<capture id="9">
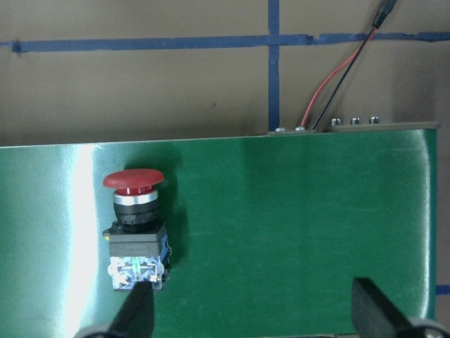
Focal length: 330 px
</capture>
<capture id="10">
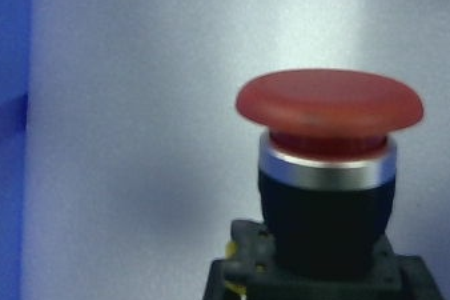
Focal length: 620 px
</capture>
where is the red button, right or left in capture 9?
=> Left
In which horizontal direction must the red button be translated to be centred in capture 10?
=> Left
